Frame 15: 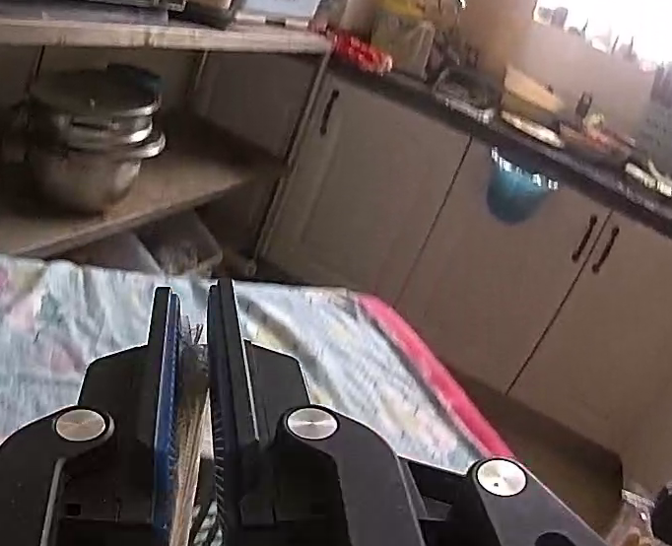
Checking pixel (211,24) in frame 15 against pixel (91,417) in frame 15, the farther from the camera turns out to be pixel (211,24) in frame 15.
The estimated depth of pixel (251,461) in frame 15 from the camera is 80 millimeters.
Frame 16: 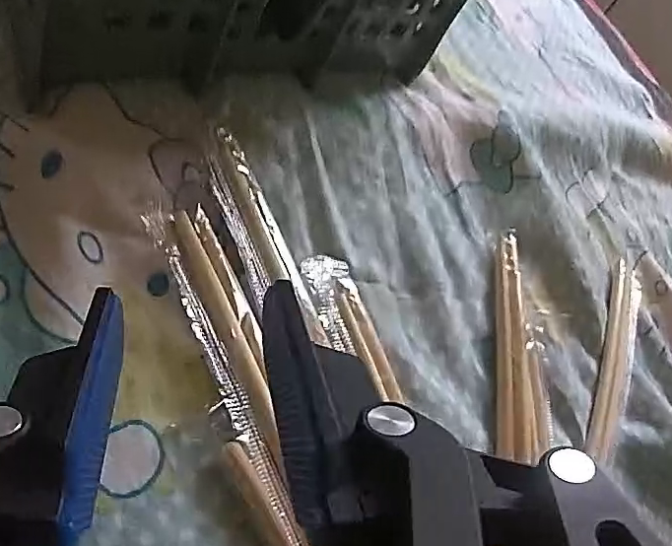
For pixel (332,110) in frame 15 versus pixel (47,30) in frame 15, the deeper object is pixel (332,110) in frame 15.
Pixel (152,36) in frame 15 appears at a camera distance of 826 millimeters.
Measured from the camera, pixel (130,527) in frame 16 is 121 millimeters away.
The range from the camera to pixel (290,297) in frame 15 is 734 millimeters.
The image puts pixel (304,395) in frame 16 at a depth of 89 millimeters.
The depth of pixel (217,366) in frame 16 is 151 millimeters.
